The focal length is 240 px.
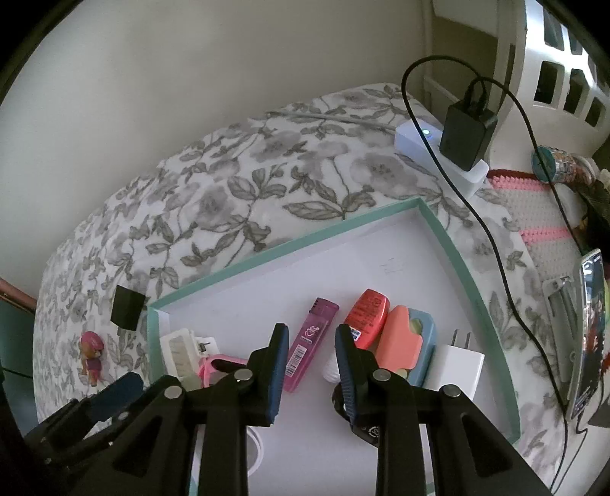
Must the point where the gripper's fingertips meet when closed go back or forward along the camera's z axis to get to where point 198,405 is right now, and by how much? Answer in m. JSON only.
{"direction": "back", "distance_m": 0.066}

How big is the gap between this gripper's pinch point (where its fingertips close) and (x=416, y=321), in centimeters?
7.7

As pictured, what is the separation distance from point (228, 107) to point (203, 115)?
5.2cm

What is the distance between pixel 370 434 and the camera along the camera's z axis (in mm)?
121

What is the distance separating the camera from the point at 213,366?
164 millimetres

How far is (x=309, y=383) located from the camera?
16.7 cm

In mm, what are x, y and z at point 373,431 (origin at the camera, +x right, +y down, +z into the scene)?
(41, 105, 121)

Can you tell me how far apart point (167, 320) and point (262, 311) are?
0.115m

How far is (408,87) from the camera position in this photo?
1.133 feet

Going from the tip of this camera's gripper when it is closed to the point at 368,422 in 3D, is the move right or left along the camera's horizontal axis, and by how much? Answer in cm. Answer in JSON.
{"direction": "right", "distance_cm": 1.9}

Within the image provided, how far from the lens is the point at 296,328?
0.187 meters

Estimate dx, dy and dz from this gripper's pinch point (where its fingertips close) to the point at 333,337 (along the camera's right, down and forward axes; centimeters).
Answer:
(1.7, 1.7, 4.8)

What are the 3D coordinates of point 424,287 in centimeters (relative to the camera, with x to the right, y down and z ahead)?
(9.4, 1.5, 17.6)

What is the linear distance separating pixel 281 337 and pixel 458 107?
22.3 centimetres

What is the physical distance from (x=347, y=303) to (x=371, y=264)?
0.129 ft

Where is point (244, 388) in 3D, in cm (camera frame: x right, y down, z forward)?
(-2.2, 4.1, 7.1)

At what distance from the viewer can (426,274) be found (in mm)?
179

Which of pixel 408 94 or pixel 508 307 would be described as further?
pixel 408 94

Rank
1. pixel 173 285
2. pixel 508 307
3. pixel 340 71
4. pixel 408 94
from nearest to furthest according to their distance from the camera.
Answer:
pixel 508 307 → pixel 173 285 → pixel 408 94 → pixel 340 71

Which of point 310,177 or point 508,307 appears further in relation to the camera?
point 310,177

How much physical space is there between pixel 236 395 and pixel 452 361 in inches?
5.33

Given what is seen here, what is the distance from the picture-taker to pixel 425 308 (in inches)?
6.68

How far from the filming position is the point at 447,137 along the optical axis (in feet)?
0.556

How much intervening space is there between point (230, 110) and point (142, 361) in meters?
0.439

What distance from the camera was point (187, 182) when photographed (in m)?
0.306

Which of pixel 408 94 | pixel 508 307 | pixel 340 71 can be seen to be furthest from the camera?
pixel 340 71

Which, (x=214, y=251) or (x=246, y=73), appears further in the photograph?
(x=246, y=73)
